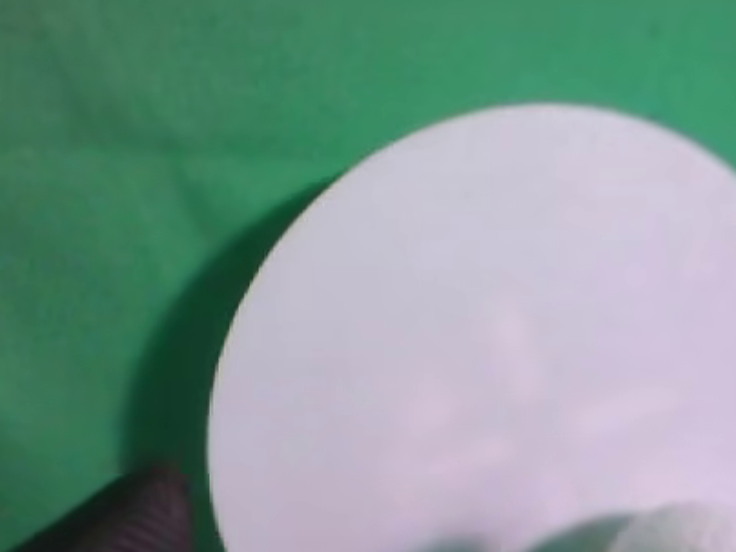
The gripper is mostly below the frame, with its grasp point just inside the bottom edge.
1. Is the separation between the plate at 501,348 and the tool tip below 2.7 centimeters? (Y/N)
N
